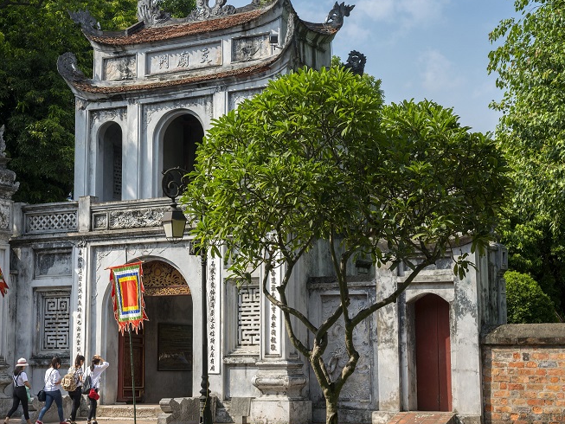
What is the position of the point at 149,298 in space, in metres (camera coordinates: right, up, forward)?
(-3.38, -2.19, 22.48)

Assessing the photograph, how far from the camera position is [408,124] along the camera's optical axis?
11.6 metres

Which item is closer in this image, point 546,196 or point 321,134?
point 321,134

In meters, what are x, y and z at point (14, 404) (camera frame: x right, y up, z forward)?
(-5.39, -3.86, 17.78)

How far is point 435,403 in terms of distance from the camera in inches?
685

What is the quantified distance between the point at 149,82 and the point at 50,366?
7.11 m

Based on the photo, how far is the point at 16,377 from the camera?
17.9 meters

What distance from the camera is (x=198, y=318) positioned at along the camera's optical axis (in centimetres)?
1967

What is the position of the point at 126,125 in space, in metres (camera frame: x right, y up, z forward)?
(-3.83, 2.11, 21.67)

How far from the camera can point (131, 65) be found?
22002 mm

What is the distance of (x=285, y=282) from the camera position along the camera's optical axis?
11995 mm

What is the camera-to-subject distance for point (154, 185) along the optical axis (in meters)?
21.4

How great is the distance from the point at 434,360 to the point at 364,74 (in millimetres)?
9311

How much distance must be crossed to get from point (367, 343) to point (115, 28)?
16.4 m

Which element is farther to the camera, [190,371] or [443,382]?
[190,371]

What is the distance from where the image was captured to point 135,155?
2140 centimetres

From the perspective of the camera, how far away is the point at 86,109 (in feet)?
72.6

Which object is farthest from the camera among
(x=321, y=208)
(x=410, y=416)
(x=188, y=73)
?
(x=188, y=73)

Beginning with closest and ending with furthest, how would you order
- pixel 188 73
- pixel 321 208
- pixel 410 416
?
pixel 321 208 < pixel 410 416 < pixel 188 73

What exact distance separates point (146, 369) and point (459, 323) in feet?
28.4

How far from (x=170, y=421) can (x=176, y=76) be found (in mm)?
8313

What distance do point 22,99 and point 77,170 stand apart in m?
5.65
